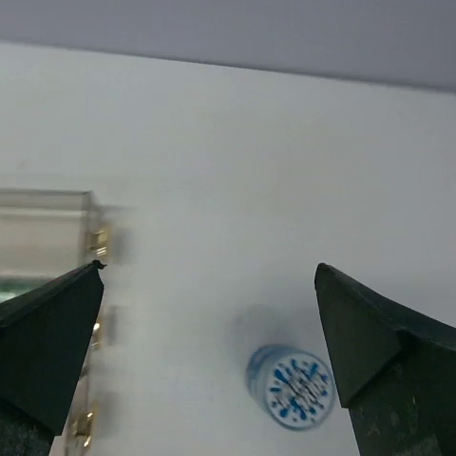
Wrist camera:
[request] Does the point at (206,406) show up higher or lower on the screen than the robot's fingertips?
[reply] lower
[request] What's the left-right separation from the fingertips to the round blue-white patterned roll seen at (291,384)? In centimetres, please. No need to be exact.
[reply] right: 6 cm
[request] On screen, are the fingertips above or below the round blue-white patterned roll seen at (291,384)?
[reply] above
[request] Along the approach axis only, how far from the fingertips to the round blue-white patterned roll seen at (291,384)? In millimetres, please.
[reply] about 16 mm
